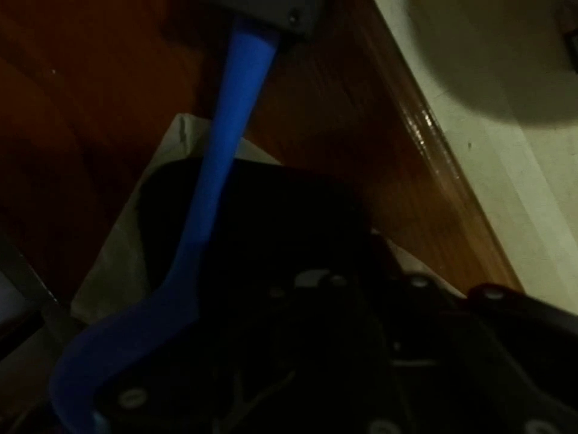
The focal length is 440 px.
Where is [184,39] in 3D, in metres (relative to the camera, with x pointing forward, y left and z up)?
(0.225, 0.054, 0.091)

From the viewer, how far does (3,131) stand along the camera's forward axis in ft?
0.83

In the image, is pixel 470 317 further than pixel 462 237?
No

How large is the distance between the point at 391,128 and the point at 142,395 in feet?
0.60

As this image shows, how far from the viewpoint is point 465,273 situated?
0.24m

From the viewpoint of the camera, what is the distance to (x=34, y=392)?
5.430ft

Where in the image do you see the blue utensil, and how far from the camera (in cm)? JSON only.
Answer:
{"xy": [227, 120], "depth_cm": 19.1}

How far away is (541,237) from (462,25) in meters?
0.19

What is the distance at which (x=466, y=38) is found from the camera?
0.35 m

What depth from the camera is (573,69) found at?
1.117ft

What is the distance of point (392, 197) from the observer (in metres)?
0.24

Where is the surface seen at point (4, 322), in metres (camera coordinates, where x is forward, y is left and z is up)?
(1.567, 1.038, -0.385)

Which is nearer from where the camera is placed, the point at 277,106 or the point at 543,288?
the point at 277,106

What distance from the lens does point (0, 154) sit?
0.26 meters

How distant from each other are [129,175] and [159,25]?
8.3cm

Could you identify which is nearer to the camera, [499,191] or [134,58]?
[134,58]

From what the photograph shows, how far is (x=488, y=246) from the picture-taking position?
245mm

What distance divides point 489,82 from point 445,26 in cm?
5.6
